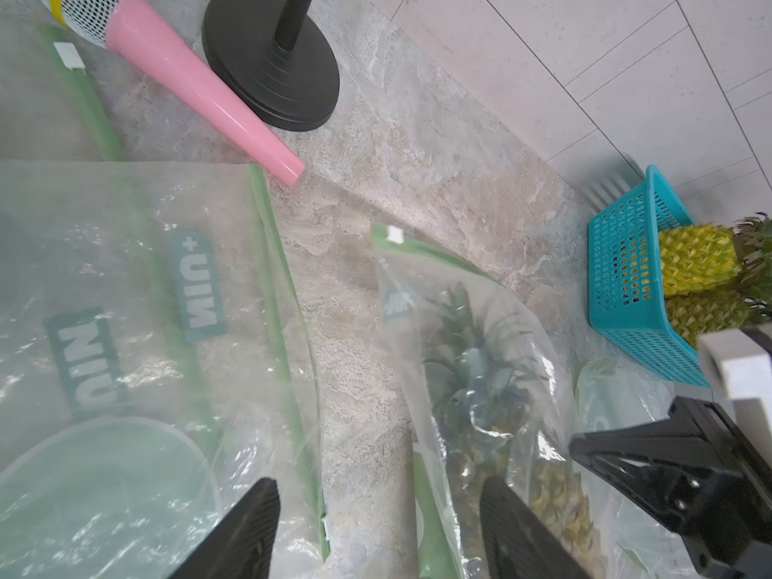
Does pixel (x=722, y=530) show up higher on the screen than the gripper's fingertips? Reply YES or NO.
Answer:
NO.
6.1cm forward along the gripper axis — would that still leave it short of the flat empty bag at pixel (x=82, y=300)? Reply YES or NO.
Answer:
YES.
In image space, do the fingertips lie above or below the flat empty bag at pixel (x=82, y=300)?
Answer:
Below.
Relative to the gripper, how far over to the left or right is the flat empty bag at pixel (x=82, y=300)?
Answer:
16.8cm to the left.
